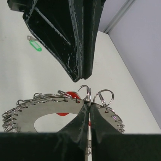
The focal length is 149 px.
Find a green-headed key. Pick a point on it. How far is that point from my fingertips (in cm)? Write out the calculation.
Where the fingertips would meet: pixel (90, 107), depth ~ 14.9 cm
Green-headed key: pixel (35, 45), depth ~ 50.0 cm
Forward = object depth - fingertip depth = 50.0 - 14.9 = 35.1 cm
Right of the fingertips ~ -18.7 cm
Down from the fingertips ~ -16.8 cm
Distance = sqrt(forward**2 + right**2 + down**2) = sqrt(35.1**2 + (-18.7)**2 + (-16.8)**2) = 43.2 cm
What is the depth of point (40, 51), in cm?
49.9
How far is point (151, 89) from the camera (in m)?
0.717
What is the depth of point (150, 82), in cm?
72.0
